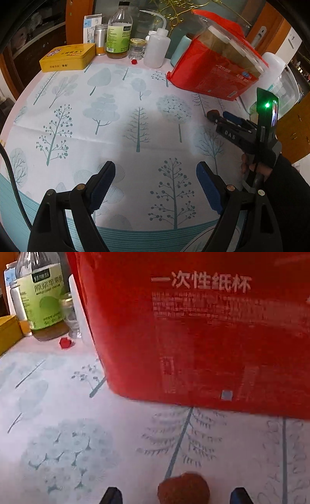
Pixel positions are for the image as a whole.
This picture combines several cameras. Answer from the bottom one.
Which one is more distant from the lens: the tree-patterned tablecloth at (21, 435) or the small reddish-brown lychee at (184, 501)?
the tree-patterned tablecloth
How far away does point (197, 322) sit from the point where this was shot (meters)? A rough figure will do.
approx. 0.14 meters
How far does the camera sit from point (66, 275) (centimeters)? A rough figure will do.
approx. 33 centimeters
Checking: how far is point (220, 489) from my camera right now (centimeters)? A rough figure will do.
approx. 14 centimeters
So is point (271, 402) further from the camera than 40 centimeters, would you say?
no
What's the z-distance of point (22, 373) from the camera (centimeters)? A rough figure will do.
approx. 29 centimeters
